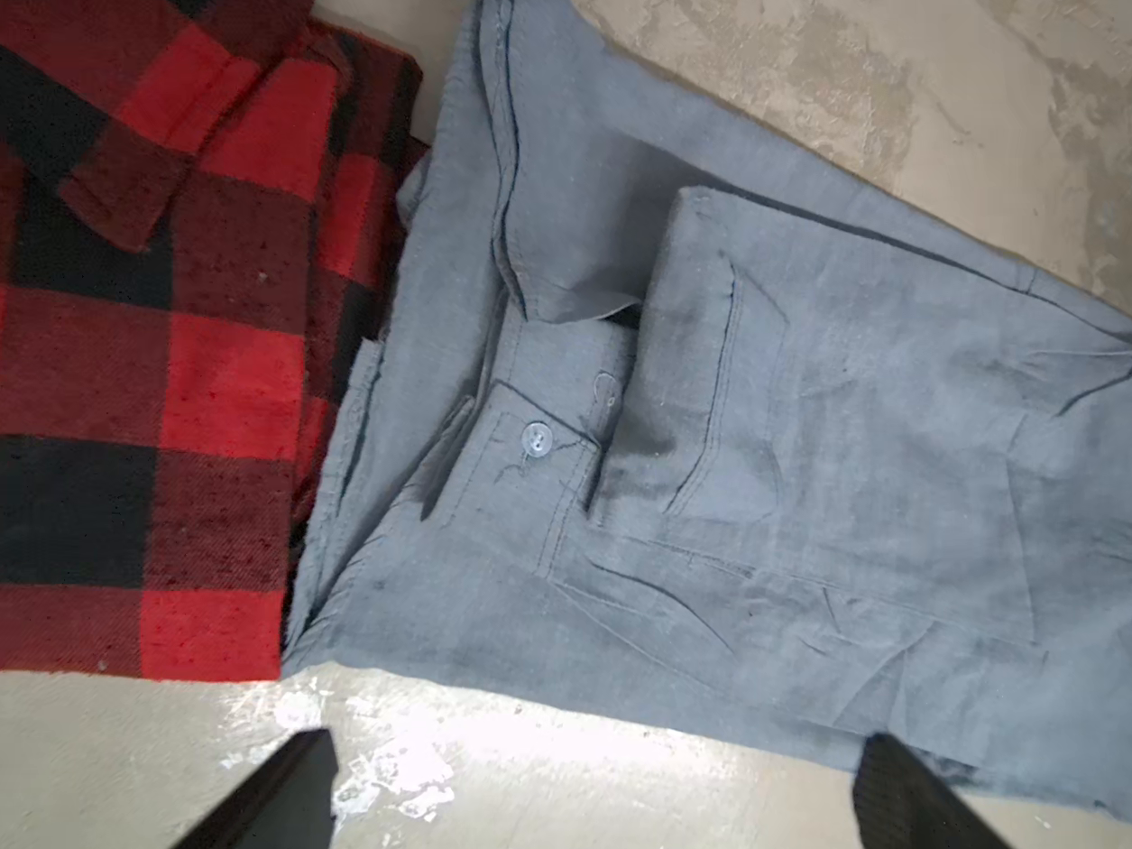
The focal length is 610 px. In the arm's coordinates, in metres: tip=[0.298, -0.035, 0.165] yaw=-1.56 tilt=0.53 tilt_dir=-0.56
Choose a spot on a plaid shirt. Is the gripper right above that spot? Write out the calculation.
Plaid shirt: pixel (83, 159)
Where the gripper would land: (473, 558)
Offset right in the picture ≈ -0.103 m
Offset up in the picture ≈ 0.114 m
Picture right, in the arm's axes = (cos(yaw), sin(yaw)) = (cos(-1.56), sin(-1.56)) = (0.011, -1.000)
Picture up, in the arm's axes = (-sin(yaw), cos(yaw)) = (1.000, 0.011)
Move = offset right · picture right + offset up · picture up = -0.103 · (0.011, -1.000) + 0.114 · (1.000, 0.011) = (0.113, 0.104) m
Target = tip + move = (0.298, -0.035) + (0.113, 0.104) = (0.411, 0.069) m
Distance to move = √(0.113² + 0.104²) = 0.154 m
Lined up (within 0.02 m)? 0.154 ≥ 0.02, so no
